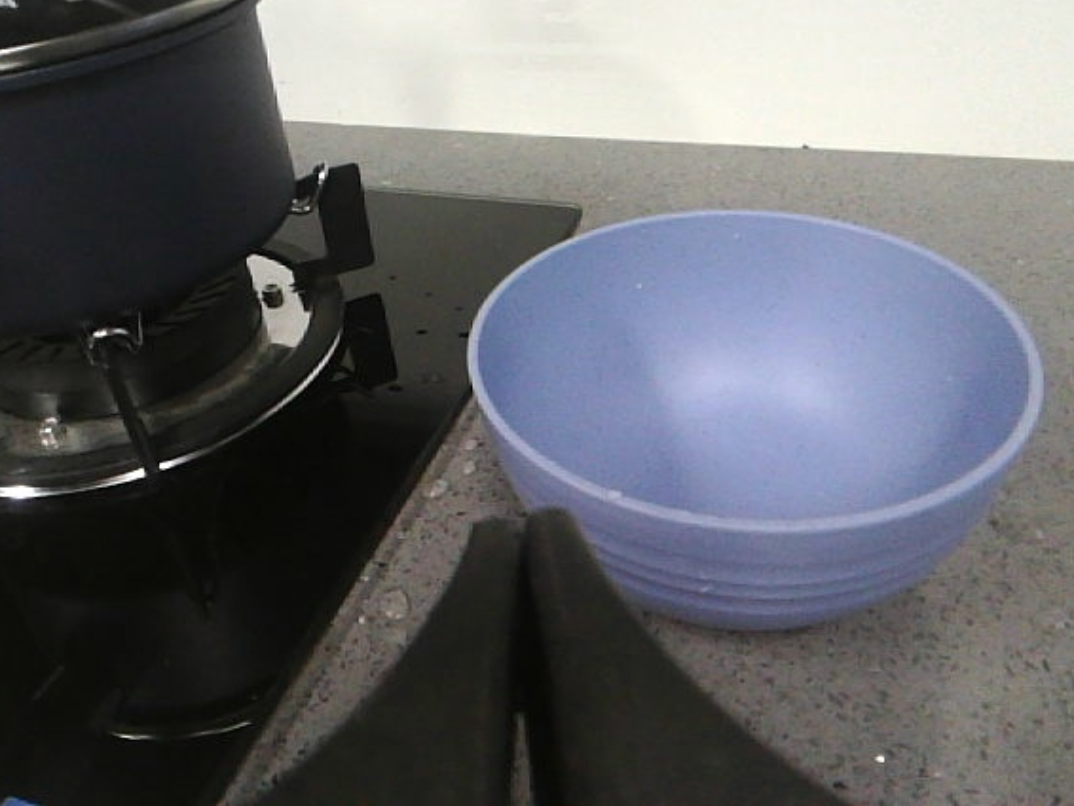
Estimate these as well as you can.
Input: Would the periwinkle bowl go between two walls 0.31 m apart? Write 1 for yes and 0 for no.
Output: 1
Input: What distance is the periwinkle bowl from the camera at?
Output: about 0.321 m
